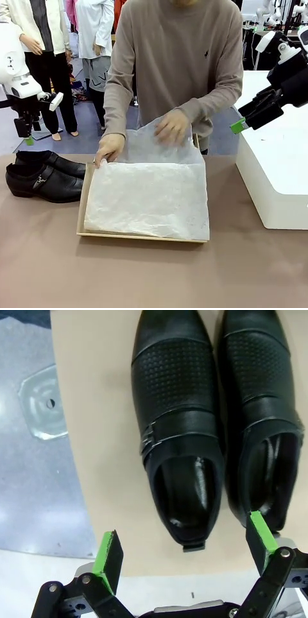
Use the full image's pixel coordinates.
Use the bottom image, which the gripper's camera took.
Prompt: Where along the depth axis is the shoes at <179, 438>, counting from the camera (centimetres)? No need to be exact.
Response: 19

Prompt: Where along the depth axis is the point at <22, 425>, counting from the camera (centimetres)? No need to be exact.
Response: 123

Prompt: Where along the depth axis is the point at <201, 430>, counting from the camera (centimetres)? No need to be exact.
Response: 19

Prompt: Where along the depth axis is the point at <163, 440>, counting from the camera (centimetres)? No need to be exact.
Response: 20

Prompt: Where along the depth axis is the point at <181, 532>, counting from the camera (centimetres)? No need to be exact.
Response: 23

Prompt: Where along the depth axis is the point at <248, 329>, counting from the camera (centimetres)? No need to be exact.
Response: 20

